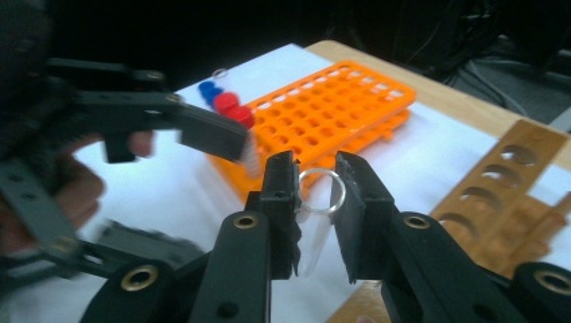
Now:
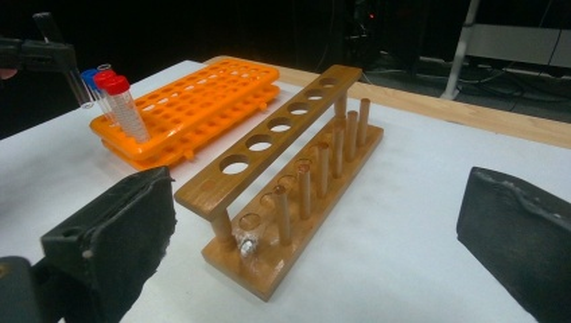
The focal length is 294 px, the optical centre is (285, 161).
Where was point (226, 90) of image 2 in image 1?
[351, 109]
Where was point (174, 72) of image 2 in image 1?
[277, 58]
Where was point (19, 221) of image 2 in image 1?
hidden
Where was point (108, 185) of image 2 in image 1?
[207, 206]
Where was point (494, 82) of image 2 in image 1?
out of view
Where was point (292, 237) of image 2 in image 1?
out of view
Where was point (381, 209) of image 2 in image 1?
out of view
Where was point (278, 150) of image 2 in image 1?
hidden
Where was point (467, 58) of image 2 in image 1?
out of view
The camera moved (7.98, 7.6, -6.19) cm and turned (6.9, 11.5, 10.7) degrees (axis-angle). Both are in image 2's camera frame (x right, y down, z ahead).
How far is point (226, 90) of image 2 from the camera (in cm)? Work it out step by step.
Match in image 1: (351, 109)
Lens distortion: small
Corrected for the turn = (351, 109) rotated by (-6.9, -11.5, -10.7) degrees = (284, 140)
Parallax in x = 284 - 226 = 58 px
Pixels from centre = 284 - 285 = -1 px
Depth = (focal length * move right - pixels from centre * move ahead) / parallax = (294 * 7.98 - (-1) * (-6.19)) / 58 = (2346.12 - 6.19) / 58 = 2339.93 / 58 = 40.3 cm
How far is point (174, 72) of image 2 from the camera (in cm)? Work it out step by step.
Match in image 1: (277, 58)
Lens distortion: small
Corrected for the turn = (277, 58) rotated by (-6.9, -11.5, -10.7) degrees = (202, 102)
Parallax in y = 102 - 72 = 30 px
Pixels from centre = 102 - 161 = -59 px
Depth = (focal length * move down - pixels from centre * move ahead) / parallax = (294 * 7.6 - (-59) * (-6.19)) / 30 = (2234.4 - 365.21) / 30 = 1869.19 / 30 = 62.3 cm
